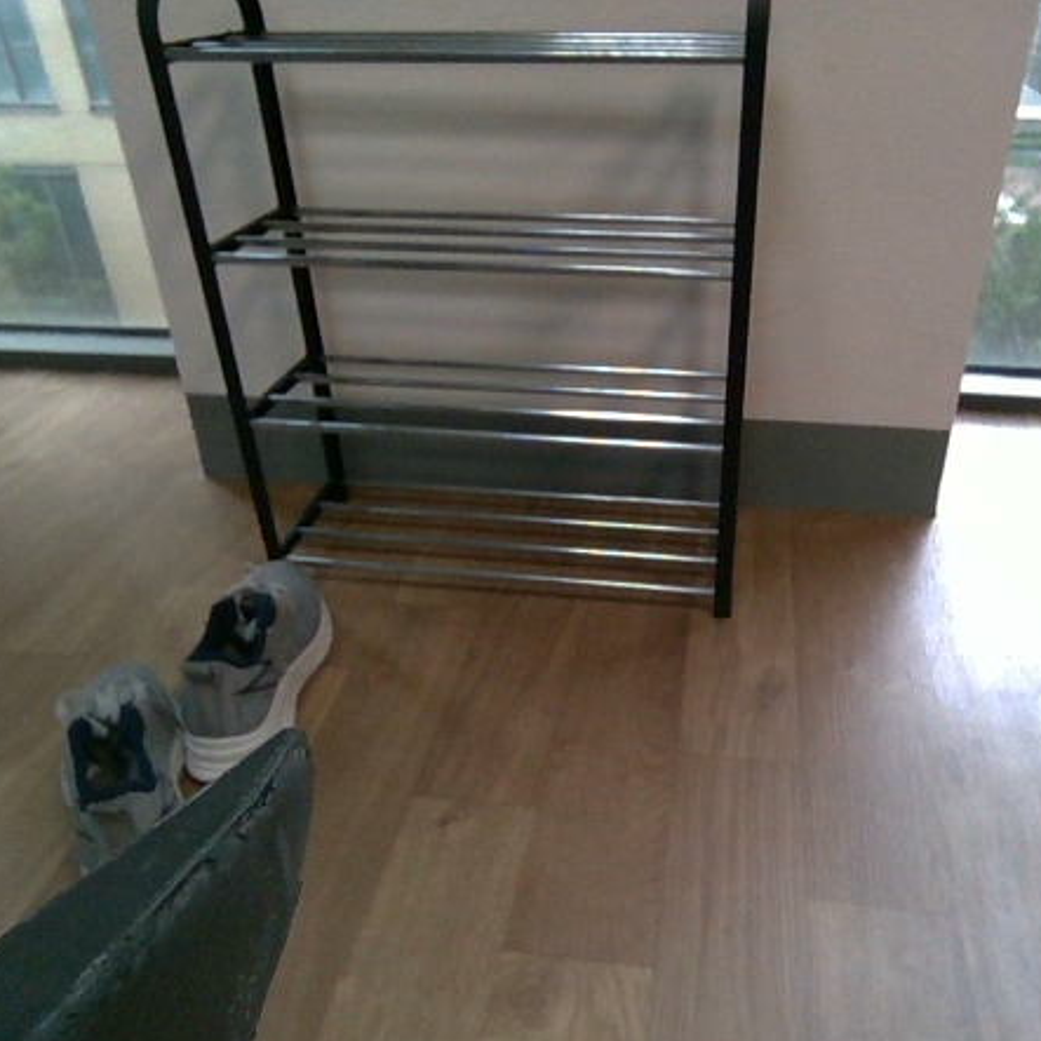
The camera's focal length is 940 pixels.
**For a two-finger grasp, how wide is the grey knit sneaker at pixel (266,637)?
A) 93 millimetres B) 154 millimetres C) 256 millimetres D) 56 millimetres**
A

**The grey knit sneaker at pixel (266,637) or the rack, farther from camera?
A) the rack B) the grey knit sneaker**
A

